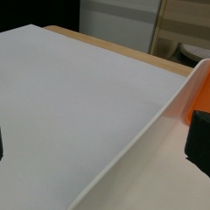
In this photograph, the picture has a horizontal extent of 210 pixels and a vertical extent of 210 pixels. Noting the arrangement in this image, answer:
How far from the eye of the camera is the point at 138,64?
0.452m

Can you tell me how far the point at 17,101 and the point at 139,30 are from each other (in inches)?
54.01

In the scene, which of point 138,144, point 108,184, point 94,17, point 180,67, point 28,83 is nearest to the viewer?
point 108,184

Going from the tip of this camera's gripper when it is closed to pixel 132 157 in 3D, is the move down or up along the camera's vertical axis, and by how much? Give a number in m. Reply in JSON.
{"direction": "down", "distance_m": 0.035}

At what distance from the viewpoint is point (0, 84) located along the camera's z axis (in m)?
0.347

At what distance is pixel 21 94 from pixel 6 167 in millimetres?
151

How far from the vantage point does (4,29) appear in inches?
43.08

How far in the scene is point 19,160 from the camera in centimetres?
22.4

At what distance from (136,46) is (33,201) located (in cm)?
153.7

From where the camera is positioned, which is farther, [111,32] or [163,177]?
[111,32]

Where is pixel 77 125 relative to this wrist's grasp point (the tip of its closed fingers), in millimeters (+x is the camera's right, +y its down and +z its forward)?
(-33, 22, 168)

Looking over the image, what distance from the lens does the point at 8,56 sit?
0.443 m

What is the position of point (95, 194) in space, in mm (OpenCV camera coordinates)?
(-6, 58, 123)

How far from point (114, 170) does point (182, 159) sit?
0.149m

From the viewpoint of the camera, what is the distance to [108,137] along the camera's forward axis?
10.56 inches

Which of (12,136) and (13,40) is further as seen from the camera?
(13,40)

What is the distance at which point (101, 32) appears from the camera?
1.637m

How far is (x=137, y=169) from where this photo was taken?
0.663 ft

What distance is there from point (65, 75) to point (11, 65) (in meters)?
0.133

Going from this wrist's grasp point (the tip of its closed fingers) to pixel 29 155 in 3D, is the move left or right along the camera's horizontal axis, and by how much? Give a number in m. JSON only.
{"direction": "left", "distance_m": 0.088}

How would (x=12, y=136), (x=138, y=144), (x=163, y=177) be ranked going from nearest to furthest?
(x=138, y=144), (x=163, y=177), (x=12, y=136)

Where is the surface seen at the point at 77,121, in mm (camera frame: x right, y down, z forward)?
(-43, 25, 288)

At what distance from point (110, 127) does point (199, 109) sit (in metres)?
0.125

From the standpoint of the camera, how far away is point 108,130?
28.0 cm

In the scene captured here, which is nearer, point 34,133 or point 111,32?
point 34,133

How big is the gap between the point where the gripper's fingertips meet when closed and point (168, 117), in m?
0.129

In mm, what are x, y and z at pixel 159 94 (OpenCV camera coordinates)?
(97, -20, 363)
